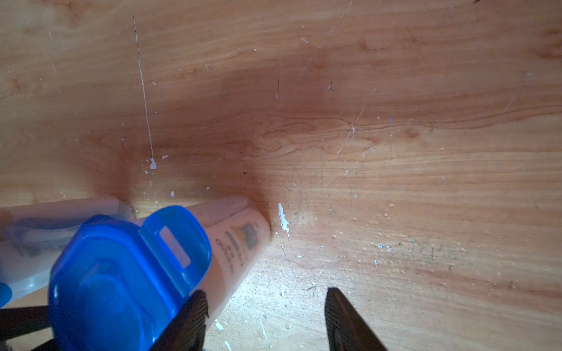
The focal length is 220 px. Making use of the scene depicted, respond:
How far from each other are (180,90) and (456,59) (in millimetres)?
266

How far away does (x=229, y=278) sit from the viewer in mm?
145

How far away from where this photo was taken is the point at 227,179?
241 mm

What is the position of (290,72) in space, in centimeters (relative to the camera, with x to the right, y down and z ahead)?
(0.8, -9.4, 21.8)

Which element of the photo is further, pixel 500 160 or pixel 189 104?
pixel 189 104

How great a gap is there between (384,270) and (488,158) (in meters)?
0.117

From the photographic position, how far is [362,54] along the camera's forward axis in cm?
20.2

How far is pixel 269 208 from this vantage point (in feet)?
0.755

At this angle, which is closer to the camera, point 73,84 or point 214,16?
point 214,16

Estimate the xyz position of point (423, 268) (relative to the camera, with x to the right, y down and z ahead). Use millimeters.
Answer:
(121, 74, 197)

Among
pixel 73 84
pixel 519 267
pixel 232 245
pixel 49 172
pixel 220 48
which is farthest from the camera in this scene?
pixel 49 172

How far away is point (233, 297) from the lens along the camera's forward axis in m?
0.245

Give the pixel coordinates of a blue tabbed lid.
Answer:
(112, 290)

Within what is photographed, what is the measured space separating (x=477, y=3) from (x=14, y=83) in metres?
0.604

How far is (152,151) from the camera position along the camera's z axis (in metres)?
0.266

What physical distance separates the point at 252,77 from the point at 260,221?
0.138m

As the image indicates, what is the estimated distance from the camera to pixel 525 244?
0.180 metres

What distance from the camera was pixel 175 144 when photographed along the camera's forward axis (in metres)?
0.256
